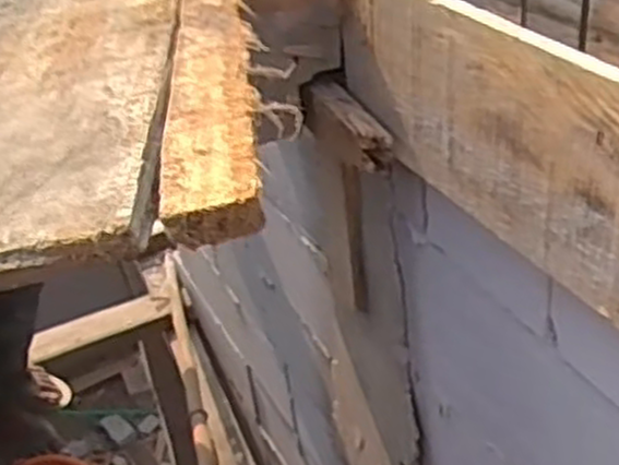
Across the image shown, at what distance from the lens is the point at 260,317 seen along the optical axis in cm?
164.7

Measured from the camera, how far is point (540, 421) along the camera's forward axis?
830mm

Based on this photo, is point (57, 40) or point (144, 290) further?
point (144, 290)

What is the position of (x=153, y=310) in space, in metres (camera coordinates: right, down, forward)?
(-0.401, 0.201, 2.227)

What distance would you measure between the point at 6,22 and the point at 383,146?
41.9 cm

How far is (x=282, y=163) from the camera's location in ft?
3.96

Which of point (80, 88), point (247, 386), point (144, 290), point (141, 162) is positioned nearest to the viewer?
point (141, 162)

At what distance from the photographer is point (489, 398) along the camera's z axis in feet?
2.99

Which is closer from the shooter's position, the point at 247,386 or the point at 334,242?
the point at 334,242

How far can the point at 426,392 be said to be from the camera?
3.404ft

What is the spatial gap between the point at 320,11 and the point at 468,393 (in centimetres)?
43.4

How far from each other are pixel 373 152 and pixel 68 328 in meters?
1.46

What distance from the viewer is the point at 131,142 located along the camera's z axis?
35.8 centimetres

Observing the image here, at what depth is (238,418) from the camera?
200.2cm

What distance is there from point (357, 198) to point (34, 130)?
2.144ft

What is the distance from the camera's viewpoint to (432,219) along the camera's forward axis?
87.4 centimetres

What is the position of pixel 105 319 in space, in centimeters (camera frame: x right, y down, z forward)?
(-51.4, 21.9, 218.2)

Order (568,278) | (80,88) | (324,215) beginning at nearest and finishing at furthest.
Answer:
(80,88) → (568,278) → (324,215)

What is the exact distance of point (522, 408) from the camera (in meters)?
0.85

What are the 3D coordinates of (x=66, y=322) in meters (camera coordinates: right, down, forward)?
(-0.597, 0.221, 2.124)

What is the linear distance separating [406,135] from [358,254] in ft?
0.97

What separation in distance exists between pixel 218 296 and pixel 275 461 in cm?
41.6

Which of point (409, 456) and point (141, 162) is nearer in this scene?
point (141, 162)
